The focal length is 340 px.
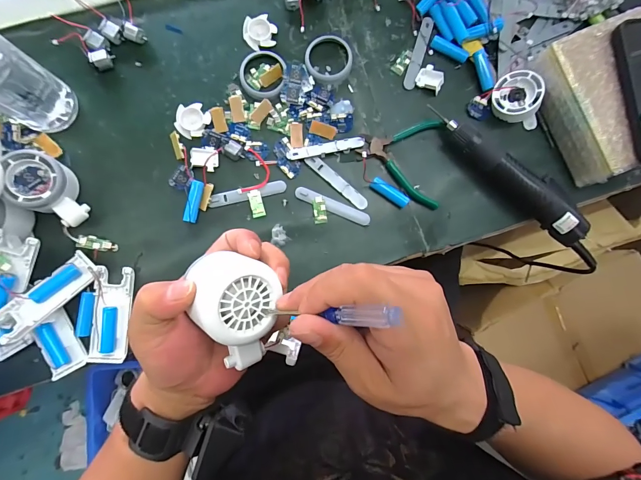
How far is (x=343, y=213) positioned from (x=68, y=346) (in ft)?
1.14

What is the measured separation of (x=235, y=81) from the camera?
0.41 metres

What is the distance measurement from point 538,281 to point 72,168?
2.903 ft

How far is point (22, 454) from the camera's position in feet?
3.45

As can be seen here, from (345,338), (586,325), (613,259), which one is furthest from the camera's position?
(586,325)

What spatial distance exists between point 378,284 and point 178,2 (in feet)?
1.45

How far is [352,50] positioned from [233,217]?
10.07 inches

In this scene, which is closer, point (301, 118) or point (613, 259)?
point (301, 118)

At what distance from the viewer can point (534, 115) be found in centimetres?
41.7

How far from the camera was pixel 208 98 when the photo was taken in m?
0.41

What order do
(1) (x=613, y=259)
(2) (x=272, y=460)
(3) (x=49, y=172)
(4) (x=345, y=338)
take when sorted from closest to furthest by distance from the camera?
(4) (x=345, y=338)
(2) (x=272, y=460)
(3) (x=49, y=172)
(1) (x=613, y=259)

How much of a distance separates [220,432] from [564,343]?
82.3 cm

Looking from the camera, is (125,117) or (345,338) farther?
(125,117)

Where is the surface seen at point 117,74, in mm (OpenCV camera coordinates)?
(-244, -199, 404)

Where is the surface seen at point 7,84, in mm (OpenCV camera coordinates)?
(-289, -144, 311)

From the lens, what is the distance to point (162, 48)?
409mm

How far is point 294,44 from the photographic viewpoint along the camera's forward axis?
0.42m

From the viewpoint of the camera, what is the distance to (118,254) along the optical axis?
392 millimetres

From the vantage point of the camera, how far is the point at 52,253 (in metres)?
0.38

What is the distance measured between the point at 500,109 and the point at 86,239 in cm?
50.3

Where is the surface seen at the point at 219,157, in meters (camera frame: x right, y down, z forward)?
(-0.122, -0.099, 0.406)

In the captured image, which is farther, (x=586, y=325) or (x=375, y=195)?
(x=586, y=325)

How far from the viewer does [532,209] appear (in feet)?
1.30
